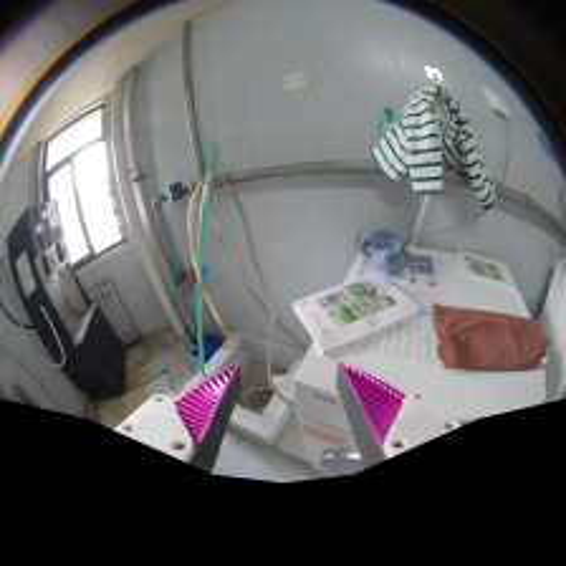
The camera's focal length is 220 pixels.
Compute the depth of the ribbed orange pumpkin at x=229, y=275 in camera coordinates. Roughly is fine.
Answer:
Not in frame.
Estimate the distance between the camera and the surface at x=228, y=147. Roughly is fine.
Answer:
84cm.
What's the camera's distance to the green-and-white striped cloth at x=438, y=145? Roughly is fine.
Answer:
33cm.
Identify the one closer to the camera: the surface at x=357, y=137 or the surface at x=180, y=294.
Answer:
The surface at x=357, y=137.
